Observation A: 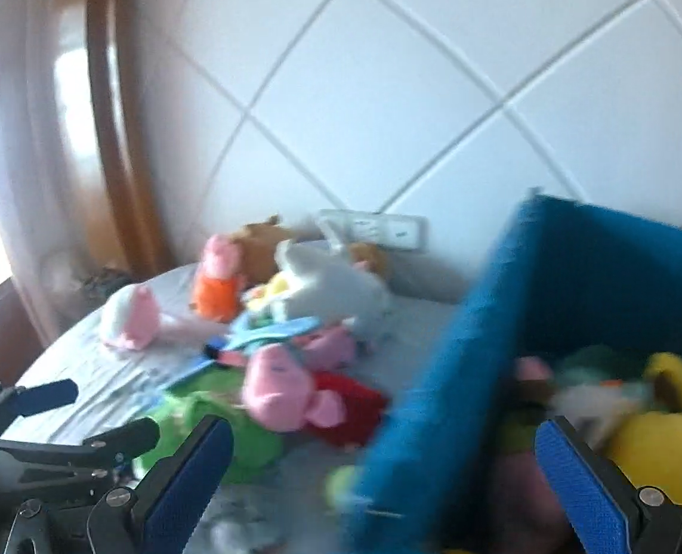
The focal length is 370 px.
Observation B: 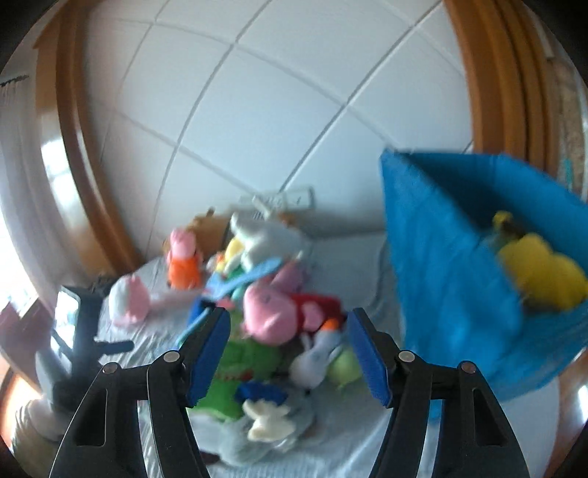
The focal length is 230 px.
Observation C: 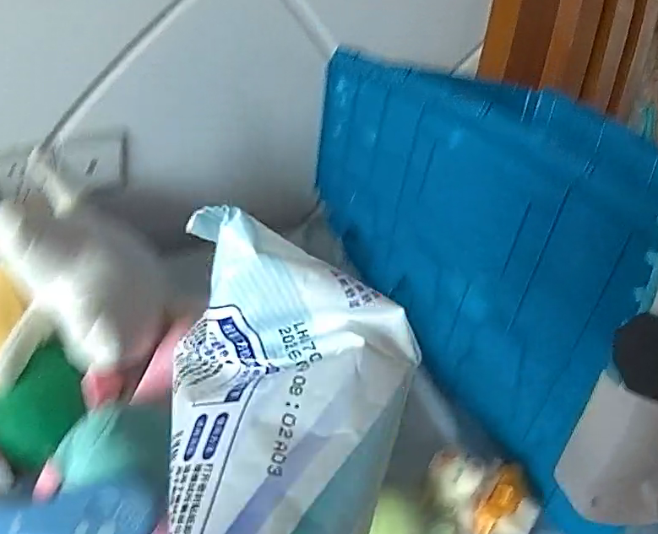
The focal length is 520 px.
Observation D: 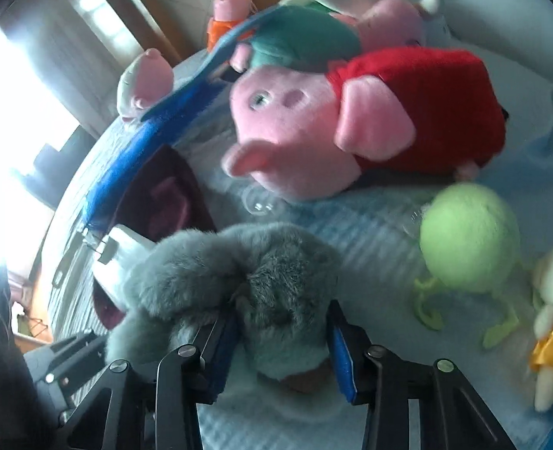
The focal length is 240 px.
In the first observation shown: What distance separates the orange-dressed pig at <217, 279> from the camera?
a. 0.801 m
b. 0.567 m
a.
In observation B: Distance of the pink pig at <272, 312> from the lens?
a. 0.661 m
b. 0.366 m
b.
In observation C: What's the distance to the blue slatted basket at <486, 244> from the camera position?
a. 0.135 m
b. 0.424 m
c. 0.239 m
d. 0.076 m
b.
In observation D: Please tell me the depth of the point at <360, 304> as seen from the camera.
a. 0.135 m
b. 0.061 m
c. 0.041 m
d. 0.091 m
a.
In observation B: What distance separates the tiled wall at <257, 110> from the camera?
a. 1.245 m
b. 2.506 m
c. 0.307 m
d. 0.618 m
d.
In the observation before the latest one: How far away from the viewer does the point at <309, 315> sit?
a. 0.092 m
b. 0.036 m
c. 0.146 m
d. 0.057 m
a.
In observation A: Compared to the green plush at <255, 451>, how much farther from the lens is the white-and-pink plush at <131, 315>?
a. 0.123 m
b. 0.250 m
b.
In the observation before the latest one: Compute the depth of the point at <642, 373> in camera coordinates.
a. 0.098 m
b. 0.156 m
a.
